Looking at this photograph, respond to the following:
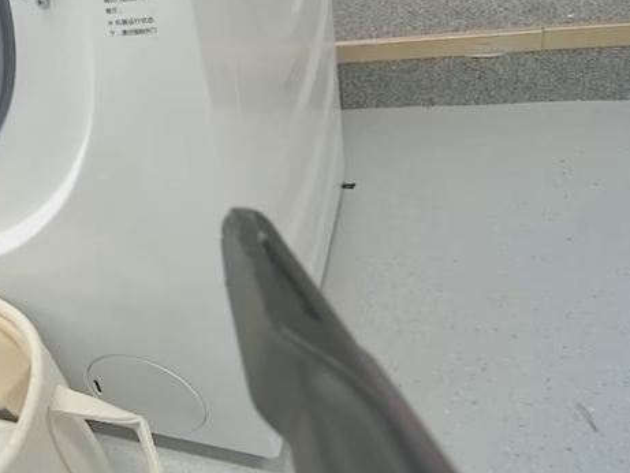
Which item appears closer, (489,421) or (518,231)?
(489,421)

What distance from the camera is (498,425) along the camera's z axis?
0.687m

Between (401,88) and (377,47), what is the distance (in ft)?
0.238

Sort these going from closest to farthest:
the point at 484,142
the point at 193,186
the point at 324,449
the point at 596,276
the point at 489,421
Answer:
the point at 324,449 < the point at 193,186 < the point at 489,421 < the point at 596,276 < the point at 484,142

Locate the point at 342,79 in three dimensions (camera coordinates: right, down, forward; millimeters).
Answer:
(42, -234, 1053)

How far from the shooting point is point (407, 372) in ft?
2.385

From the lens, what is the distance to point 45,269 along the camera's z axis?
20.22 inches

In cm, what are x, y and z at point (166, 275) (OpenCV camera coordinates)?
(-10.5, 3.0, 49.4)

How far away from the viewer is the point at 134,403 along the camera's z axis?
0.608 meters

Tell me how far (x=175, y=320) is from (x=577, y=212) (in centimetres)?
54.7

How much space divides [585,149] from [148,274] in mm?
677

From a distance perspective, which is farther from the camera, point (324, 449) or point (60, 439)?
point (60, 439)

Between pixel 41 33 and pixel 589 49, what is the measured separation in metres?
0.823

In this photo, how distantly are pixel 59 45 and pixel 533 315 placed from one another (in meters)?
0.560

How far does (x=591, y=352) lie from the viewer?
0.747 m

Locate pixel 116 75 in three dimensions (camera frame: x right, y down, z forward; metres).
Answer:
(-0.114, -0.095, 0.387)

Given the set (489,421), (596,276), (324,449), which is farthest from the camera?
(596,276)

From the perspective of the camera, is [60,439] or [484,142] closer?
[60,439]

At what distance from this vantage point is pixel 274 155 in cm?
55.2

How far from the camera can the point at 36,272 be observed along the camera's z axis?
0.518 metres

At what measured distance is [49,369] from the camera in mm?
488

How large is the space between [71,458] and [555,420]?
415 mm

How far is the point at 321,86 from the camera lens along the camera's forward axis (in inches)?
29.53
